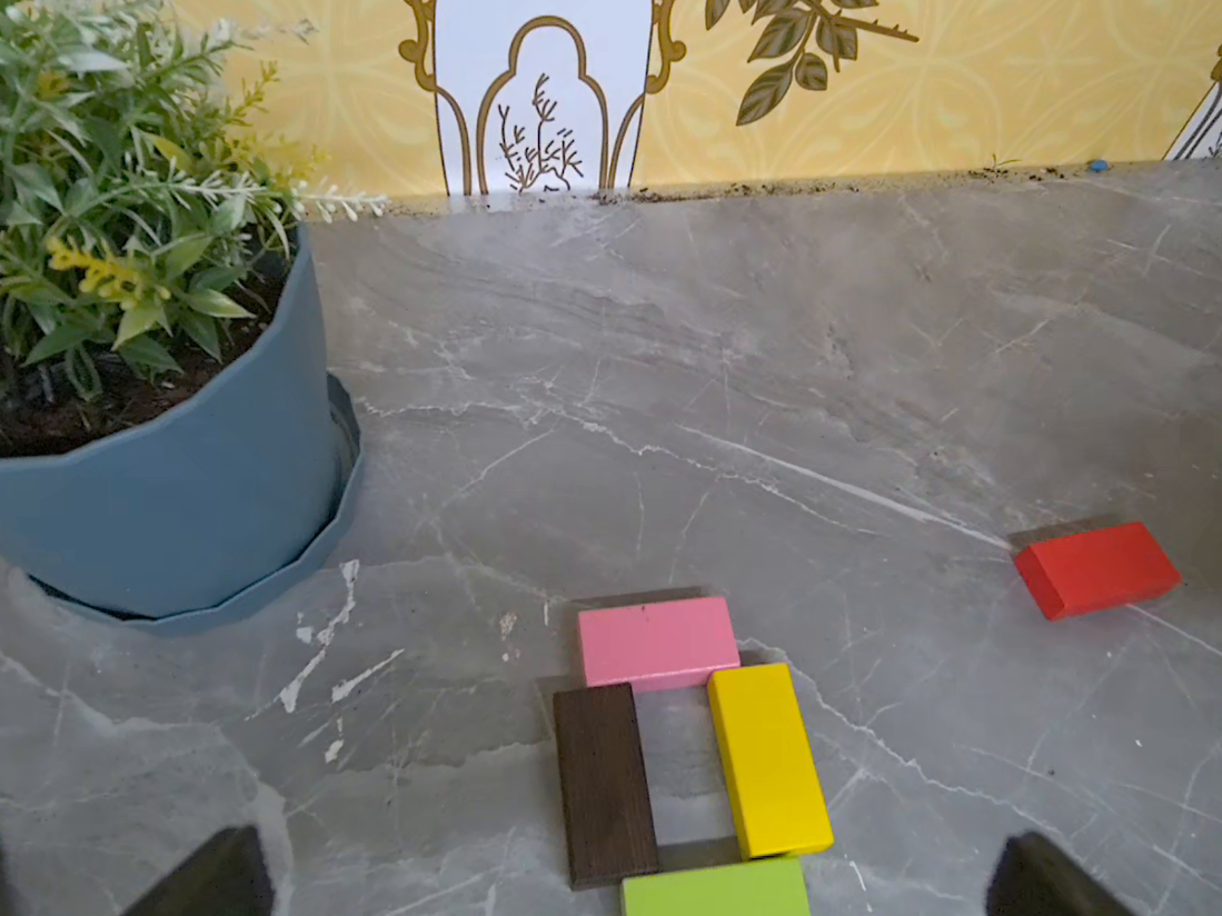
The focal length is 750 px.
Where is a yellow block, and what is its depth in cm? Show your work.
Location: (776, 793)
Edges: (726, 771), (810, 752)
Apparent size = √((810 - 726)² + (771 - 752)²) = 86 px
Real size ≈ 3.1 cm
Distance = focal length · real size / apparent size = 750 · 3.1 / 86 = 27.0 cm
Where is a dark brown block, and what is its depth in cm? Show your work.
Location: (613, 848)
Edges: (560, 791), (645, 779)
Apparent size = √((645 - 560)² + (791 - 779)²) = 86 px
Real size ≈ 2.9 cm
Distance = focal length · real size / apparent size = 750 · 2.9 / 86 = 25.3 cm
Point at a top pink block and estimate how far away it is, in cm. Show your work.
Location: (664, 645)
Edges: (581, 655), (734, 637)
Apparent size = √((734 - 581)² + (655 - 637)²) = 154 px
Real size ≈ 5.9 cm
Distance = focal length · real size / apparent size = 750 · 5.9 / 154 = 28.7 cm
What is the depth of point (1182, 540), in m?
0.353
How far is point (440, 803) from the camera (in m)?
0.262
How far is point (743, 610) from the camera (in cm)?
31.4
